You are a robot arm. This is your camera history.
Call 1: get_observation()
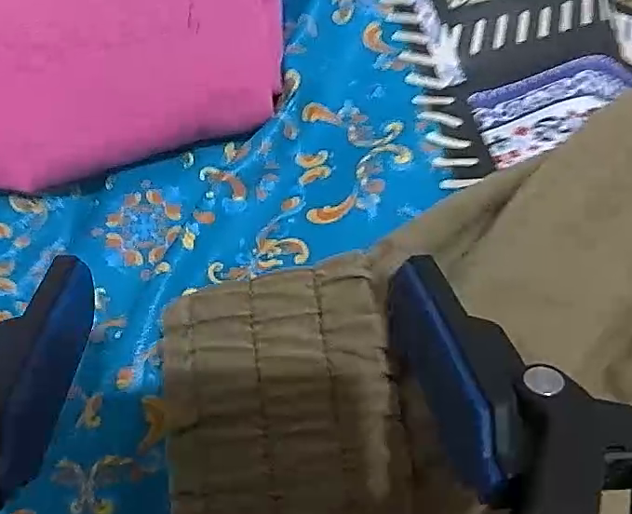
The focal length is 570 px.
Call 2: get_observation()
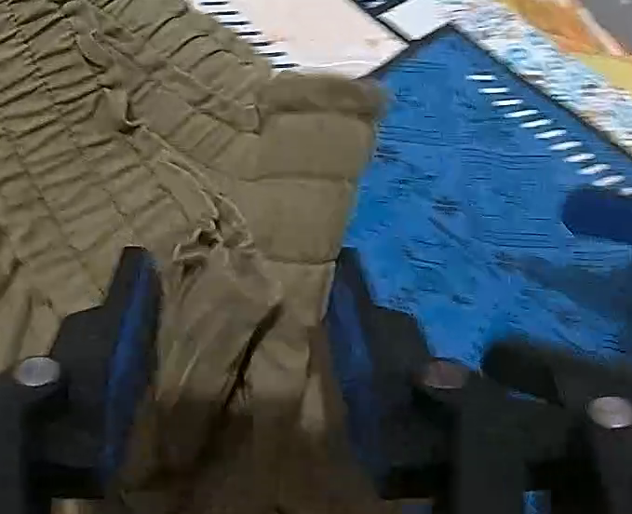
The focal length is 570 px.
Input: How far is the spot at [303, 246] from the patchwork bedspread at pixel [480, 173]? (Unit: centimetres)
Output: 12.9 cm
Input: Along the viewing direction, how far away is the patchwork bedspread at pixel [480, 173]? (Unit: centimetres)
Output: The camera is 26.8 cm from the patchwork bedspread at pixel [480, 173].
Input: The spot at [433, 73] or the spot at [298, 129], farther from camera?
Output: I think the spot at [433, 73].
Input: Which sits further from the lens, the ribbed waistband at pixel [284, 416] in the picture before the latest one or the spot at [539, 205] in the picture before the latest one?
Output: Probably the spot at [539, 205] in the picture before the latest one.
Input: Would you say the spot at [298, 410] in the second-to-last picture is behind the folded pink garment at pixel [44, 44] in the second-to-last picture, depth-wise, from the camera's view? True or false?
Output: false
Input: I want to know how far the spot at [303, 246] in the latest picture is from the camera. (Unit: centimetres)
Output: Roughly 17.6 cm.
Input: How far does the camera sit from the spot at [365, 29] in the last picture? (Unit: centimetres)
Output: The camera is 29.7 cm from the spot at [365, 29] in the last picture.
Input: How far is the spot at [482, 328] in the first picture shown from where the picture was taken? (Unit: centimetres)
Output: I'd estimate 9.7 cm.
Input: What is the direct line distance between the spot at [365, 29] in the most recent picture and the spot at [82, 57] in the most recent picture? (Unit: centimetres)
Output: Somewhere around 16.7 cm.
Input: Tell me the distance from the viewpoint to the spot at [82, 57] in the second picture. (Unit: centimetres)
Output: 18.8 cm.
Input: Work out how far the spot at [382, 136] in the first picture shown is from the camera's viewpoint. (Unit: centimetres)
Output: 18.9 cm.
